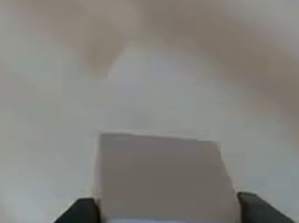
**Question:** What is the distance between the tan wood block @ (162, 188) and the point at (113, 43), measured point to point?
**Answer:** 206 mm.

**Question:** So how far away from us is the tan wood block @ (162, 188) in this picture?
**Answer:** 104 mm.

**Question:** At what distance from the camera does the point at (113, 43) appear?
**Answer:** 300 mm.

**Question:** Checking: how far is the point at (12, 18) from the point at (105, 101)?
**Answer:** 83 mm.

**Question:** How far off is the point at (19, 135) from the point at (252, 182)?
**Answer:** 162 mm.

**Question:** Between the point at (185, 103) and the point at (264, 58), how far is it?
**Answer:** 54 mm.

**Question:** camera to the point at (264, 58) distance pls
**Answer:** 279 mm.

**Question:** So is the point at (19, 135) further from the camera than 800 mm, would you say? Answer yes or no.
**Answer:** No.

